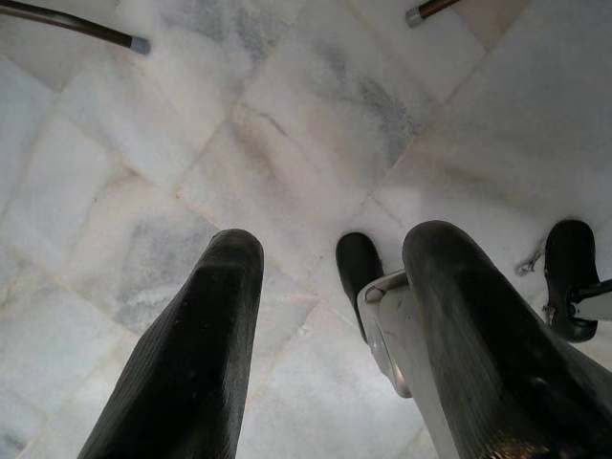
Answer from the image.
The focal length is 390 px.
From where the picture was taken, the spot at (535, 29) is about 61.7 cm away.
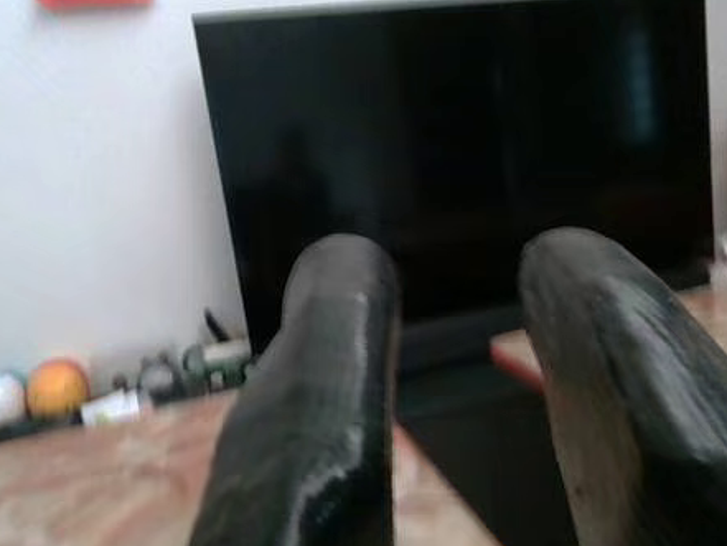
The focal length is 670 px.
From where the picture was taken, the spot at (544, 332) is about 9.1 cm away.
